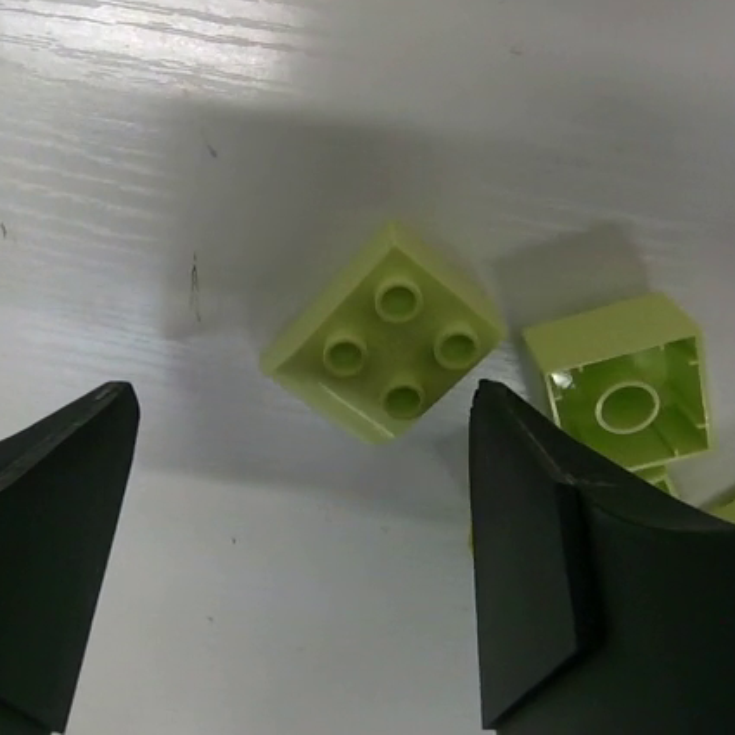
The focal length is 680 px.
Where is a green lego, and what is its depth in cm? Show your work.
Position in the image: (621, 364)
Edge pixels: (604, 306), (650, 468)
Span in pixels = sqrt((650 - 604)**2 + (468 - 306)**2) = 168 px
True span ~ 3.6 cm
Depth = focal length * true span / span in pixels = 680 * 3.6 / 168 = 14.6 cm
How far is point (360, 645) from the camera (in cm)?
20.9
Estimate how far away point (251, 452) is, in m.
0.18
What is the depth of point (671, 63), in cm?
13.2
